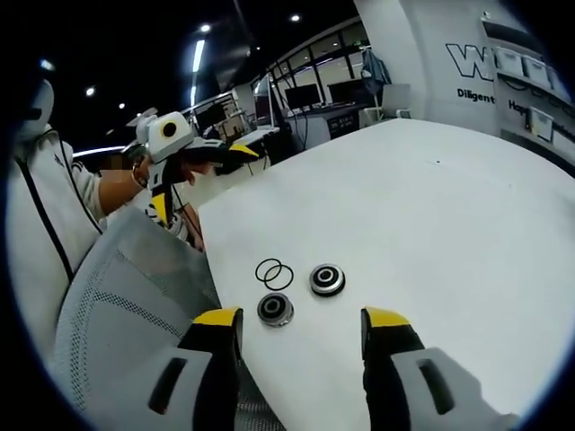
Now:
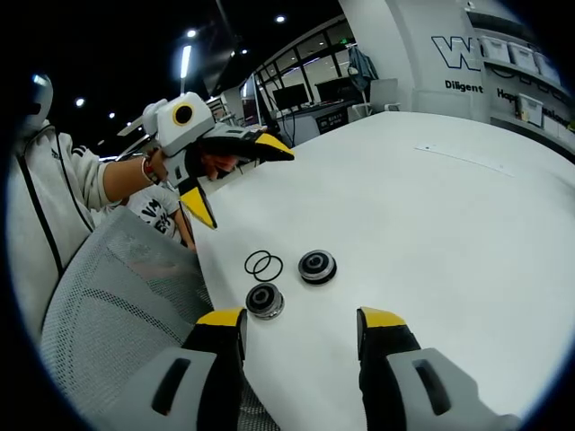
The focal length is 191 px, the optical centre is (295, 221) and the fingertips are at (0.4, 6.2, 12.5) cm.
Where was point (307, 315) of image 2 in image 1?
[316, 326]
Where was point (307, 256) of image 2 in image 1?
[318, 269]
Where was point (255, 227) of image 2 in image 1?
[264, 232]
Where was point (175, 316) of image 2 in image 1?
[186, 320]
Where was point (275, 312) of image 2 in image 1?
[285, 321]
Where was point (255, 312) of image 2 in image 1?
[266, 320]
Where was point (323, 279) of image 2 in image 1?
[332, 293]
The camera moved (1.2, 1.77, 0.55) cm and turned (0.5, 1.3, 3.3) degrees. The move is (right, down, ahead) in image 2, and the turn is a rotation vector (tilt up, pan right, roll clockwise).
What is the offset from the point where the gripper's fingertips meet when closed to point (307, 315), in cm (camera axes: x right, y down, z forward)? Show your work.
Match in image 1: (316, 326)
Lens distortion: too large to triangulate
Depth by eye ~ 18.1 cm
Right of the camera ~ 1.3 cm
Down from the camera ~ 9.8 cm
From the fingertips = (right, down, depth) - fingertips = (1.3, 9.8, 18.1) - (0.4, 6.2, 12.5) = (0.9, 3.6, 5.6) cm
Is that point where the fingertips would close? no
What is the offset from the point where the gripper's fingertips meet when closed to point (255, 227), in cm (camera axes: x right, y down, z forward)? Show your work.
Match in image 1: (264, 232)
Lens distortion: small
With the camera's turn undone = (264, 232) rotated by (-0.5, -1.3, -3.3) degrees = (260, 236)
Parallax in y = 236 - 227 = 9 px, too small to triangulate
Depth by eye ~ 34.5 cm
Right of the camera = (x - centre x) * depth / focal length = (255 - 295) * 34.5 / 191 = -7.2 cm
Down from the camera = (y - centre y) * depth / focal length = (227 - 221) * 34.5 / 191 = 1.1 cm
From the fingertips = (right, down, depth) - fingertips = (-7.2, 1.1, 34.5) - (0.4, 6.2, 12.5) = (-7.6, -5.1, 22.0) cm
Is that point where the fingertips would close? no
